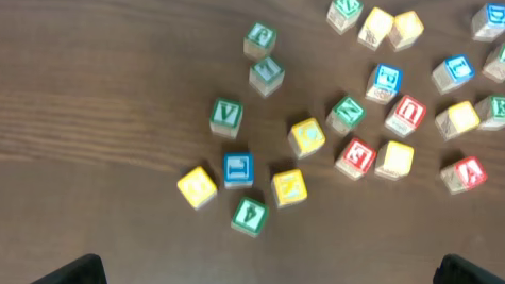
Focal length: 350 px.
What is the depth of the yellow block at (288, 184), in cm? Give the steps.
Physical size ~ 3.3 cm
Edge pixels: (285, 171), (293, 202)
Size in the image = sqrt((293 - 285)**2 + (202 - 171)**2) = 32 px
Distance from the camera = focal length * physical size / size in the image = 350 * 3.3 / 32 = 36.1 cm
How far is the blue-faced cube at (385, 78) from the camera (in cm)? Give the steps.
Physical size ~ 4.5 cm
Edge pixels: (378, 102), (390, 66)
Size in the image = sqrt((390 - 378)**2 + (102 - 66)**2) = 38 px
Distance from the camera = focal length * physical size / size in the image = 350 * 4.5 / 38 = 41.4 cm
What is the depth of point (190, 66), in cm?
42.3
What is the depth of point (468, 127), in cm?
40.1
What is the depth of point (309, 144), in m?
0.378
